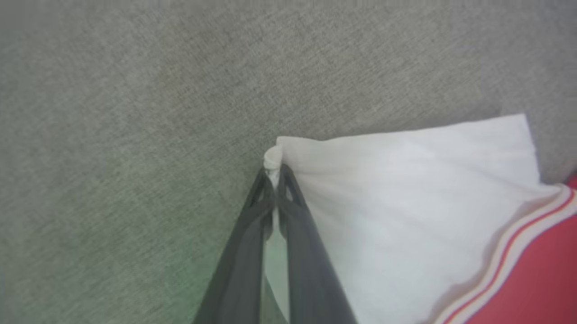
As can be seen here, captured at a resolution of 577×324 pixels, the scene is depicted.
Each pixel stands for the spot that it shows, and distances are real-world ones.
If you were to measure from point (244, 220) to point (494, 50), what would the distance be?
0.138 m

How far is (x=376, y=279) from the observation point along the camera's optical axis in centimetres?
10.2

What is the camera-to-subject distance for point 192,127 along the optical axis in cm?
9.1

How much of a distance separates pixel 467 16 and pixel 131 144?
16.1 cm

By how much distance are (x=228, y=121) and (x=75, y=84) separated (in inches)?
2.60

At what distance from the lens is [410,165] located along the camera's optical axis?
99 mm

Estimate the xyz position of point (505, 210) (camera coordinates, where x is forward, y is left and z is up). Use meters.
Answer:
(0.106, -0.108, -0.029)

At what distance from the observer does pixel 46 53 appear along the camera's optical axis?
87 millimetres

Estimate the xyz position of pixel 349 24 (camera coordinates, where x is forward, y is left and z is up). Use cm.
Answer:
(9.5, -2.6, 5.6)

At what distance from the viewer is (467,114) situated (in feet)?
0.335

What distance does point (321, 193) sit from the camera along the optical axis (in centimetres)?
9.7

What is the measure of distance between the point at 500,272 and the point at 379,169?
0.290 feet

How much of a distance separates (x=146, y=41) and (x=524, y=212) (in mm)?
196

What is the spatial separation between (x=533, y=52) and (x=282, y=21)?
5.03 inches

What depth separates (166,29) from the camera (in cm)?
9.0

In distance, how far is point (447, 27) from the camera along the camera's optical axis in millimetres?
99

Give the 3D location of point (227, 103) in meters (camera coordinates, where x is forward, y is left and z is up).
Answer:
(0.092, 0.025, 0.021)

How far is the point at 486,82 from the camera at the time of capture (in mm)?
102
